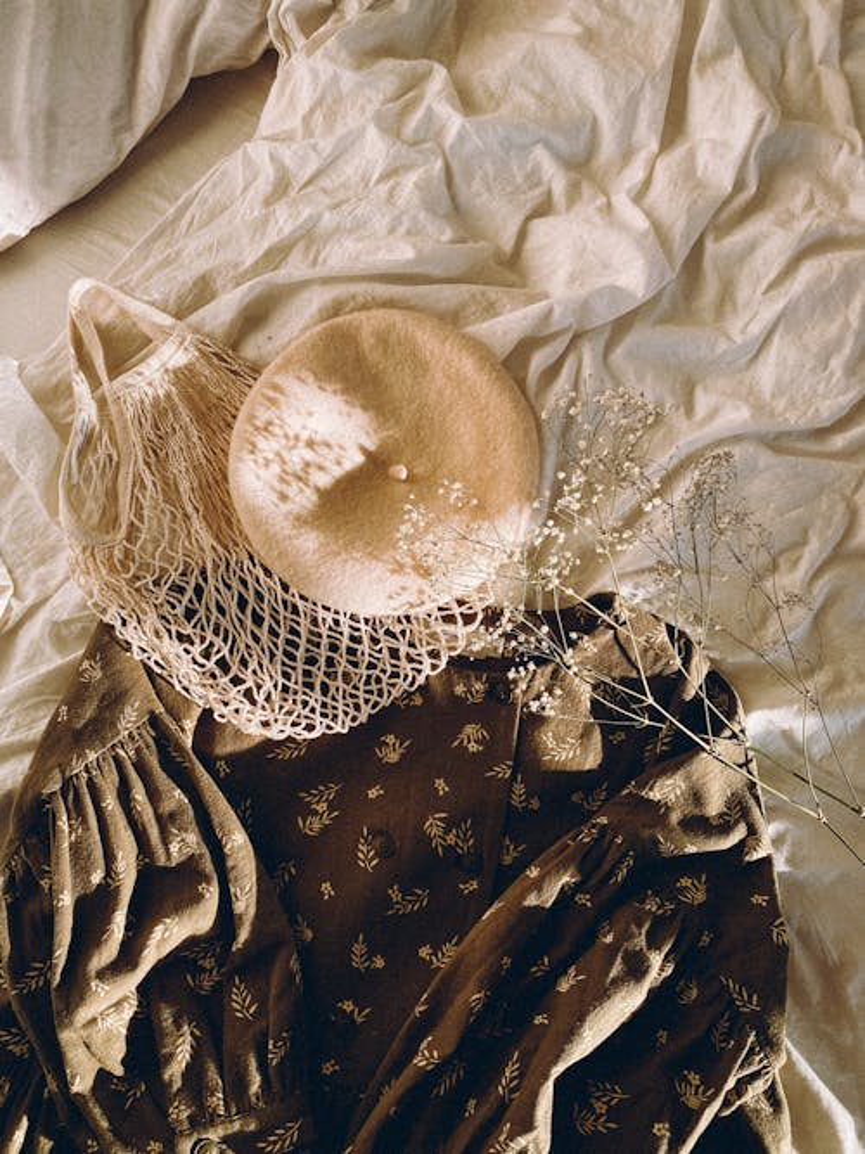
Next: overall length of the crocheted mesh bag. A rough figure will do. -> 0.4m
the depth at the crocheted mesh bag? A rough figure will do. -> 1.4m
